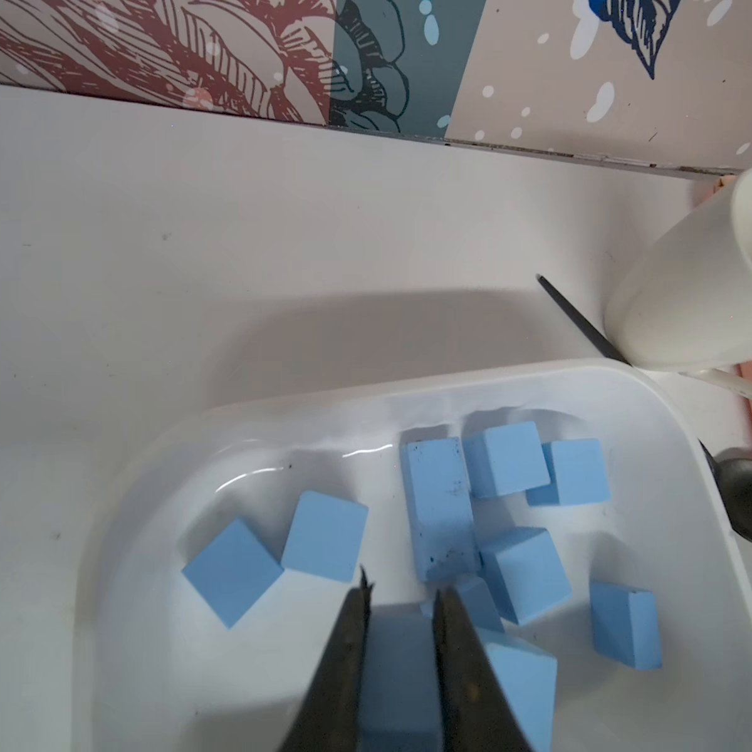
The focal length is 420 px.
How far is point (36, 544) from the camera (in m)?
0.177
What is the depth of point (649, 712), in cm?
19.2
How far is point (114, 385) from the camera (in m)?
0.202
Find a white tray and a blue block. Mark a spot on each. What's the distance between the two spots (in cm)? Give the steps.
White tray: pixel (178, 682), depth ≈ 17.2 cm
Blue block: pixel (233, 570), depth ≈ 17.7 cm
Difference across the image ≈ 4.6 cm
Depth difference = 17.7 − 17.2 = 0.5 cm
Total distance = √(difference across the image² + depth difference²) = √(4.6² + 0.5²) = 4.6 cm
